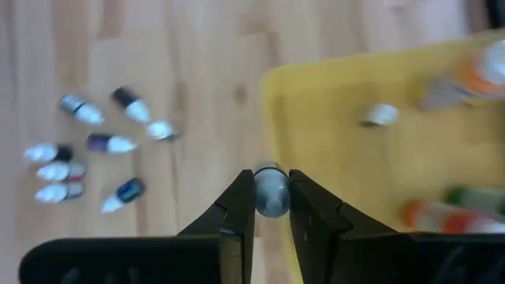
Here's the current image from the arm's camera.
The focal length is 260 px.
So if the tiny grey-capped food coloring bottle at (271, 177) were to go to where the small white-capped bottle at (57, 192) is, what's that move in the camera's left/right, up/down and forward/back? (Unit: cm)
left: 19.6 / down: 3.7 / forward: 14.7
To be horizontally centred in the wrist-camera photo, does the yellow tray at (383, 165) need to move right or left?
left
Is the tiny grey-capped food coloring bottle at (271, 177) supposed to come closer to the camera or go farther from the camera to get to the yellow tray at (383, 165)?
farther
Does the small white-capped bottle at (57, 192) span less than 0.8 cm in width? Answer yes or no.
No
